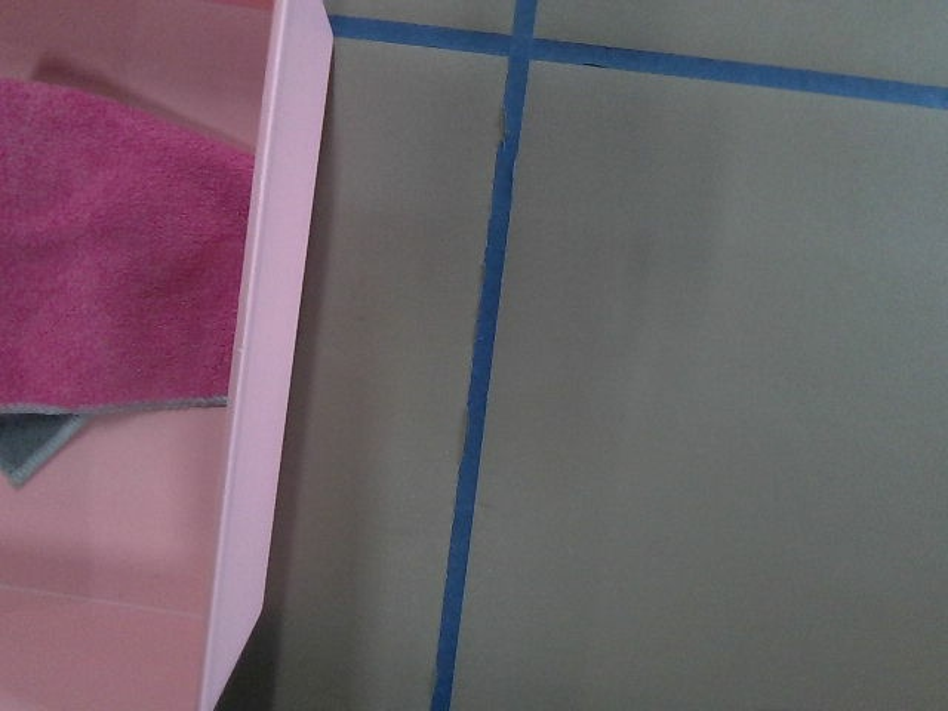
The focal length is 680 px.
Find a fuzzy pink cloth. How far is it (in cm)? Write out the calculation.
Position in the image: (123, 206)
Edges: (126, 107), (126, 405)
Size in pixels = 405 - 107 = 298 px
Actual size ~ 14.6 cm
Depth = focal length * actual size / size in pixels = 680 * 14.6 / 298 = 33.3 cm
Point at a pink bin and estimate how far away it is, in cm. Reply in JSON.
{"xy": [137, 539], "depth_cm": 34.8}
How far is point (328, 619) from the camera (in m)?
0.35
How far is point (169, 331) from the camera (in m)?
0.34
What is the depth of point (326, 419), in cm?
34.5
